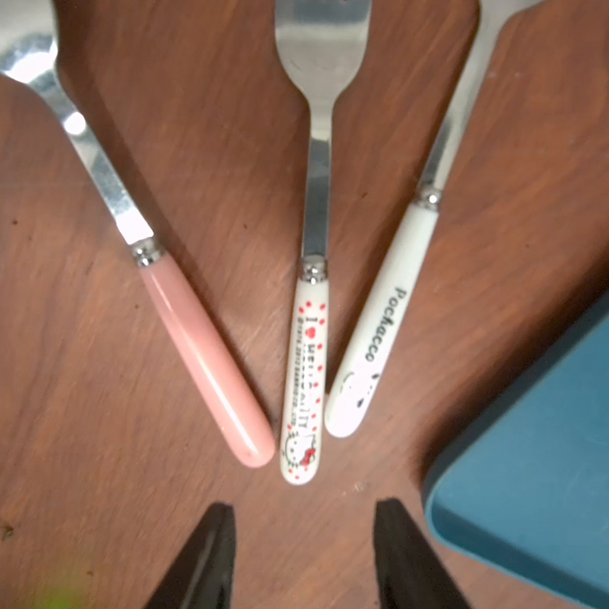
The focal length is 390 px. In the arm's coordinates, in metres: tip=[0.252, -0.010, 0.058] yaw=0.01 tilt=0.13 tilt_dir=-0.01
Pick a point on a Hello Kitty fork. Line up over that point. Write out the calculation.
Hello Kitty fork: at (305, 381)
Going straight down, the gripper lands at: (297, 398)
Gap right in the image ≈ 0.002 m
Gap up in the image ≈ 0.006 m
Image right, in the arm's axes = (cos(yaw), sin(yaw)) = (cos(0.01), sin(0.01)) = (1.000, 0.010)
Image up, in the arm's axes = (-sin(yaw), cos(yaw)) = (-0.010, 1.000)
Move = gap right × image right + gap up × image up = 0.002 × (1.000, 0.010) + 0.006 × (-0.010, 1.000) = (0.002, 0.006) m
New position = tip + move = (0.252, -0.010) + (0.002, 0.006) = (0.254, -0.004) m
Length of the move = √(0.002² + 0.006²) = 0.006 m
Lined up before the move (within 0.02 m)? 0.006 < 0.02, so yes
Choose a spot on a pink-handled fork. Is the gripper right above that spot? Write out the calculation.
Pink-handled fork: at (204, 369)
Going straight down, the gripper lands at: (297, 398)
Gap right in the image ≈ -0.029 m
Gap up in the image ≈ 0.013 m
Image right, in the arm's axes = (cos(yaw), sin(yaw)) = (cos(0.01), sin(0.01)) = (1.000, 0.010)
Image up, in the arm's axes = (-sin(yaw), cos(yaw)) = (-0.010, 1.000)
Move = gap right × image right + gap up × image up = -0.029 × (1.000, 0.010) + 0.013 × (-0.010, 1.000) = (-0.029, 0.013) m
New position = tip + move = (0.252, -0.010) + (-0.029, 0.013) = (0.223, 0.003) m
Length of the move = √((-0.029)² + 0.013²) = 0.032 m
Lined up (within 0.02 m)? 0.032 ≥ 0.02, so no
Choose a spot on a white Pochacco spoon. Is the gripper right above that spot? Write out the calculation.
White Pochacco spoon: at (378, 327)
Going straight down, the gripper lands at: (297, 398)
Gap right in the image ≈ 0.025 m
Gap up in the image ≈ 0.024 m
Image right, in the arm's axes = (cos(yaw), sin(yaw)) = (cos(0.01), sin(0.01)) = (1.000, 0.010)
Image up, in the arm's axes = (-sin(yaw), cos(yaw)) = (-0.010, 1.000)
Move = gap right × image right + gap up × image up = 0.025 × (1.000, 0.010) + 0.024 × (-0.010, 1.000) = (0.025, 0.024) m
New position = tip + move = (0.252, -0.010) + (0.025, 0.024) = (0.277, 0.014) m
Length of the move = √(0.025² + 0.024²) = 0.035 m
Lined up (within 0.02 m)? 0.035 ≥ 0.02, so no
